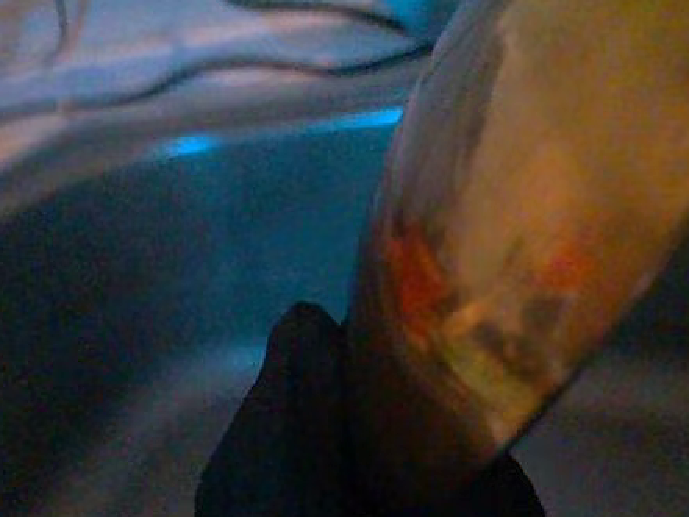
1. Checking: how far is the spot at (x=58, y=214) from my camera right now in inches? Number only.
13.6
2. Please report the distance between the lens and the spot at (x=2, y=211). Use inches. Number only.
12.9
3. What is the depth value of the spot at (x=299, y=350) in inches? Number only.
2.9
4. Which is nearest the camera out of the spot at (x=655, y=217) and the spot at (x=183, y=136)?
spot at (x=655, y=217)
5. Out of the spot at (x=197, y=264) and the spot at (x=588, y=7), which one is the farther away?
spot at (x=197, y=264)
6. How distant is the spot at (x=183, y=136) from the spot at (x=299, y=350) in inches? Number only.
12.7
7. In three-dimensional space, how far apart are the spot at (x=197, y=264) and the spot at (x=655, y=217) in inches? Number only.
13.7
